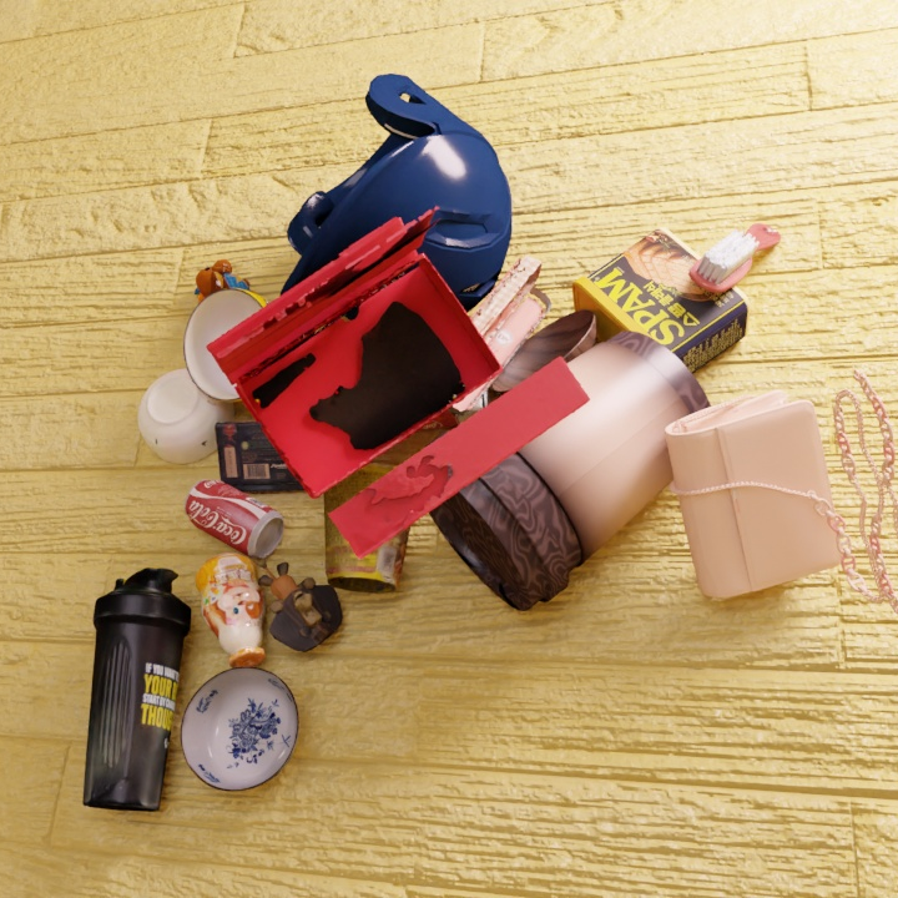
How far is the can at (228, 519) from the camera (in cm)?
115.7
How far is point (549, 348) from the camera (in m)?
1.10
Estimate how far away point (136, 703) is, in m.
1.04
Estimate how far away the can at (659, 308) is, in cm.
110.1
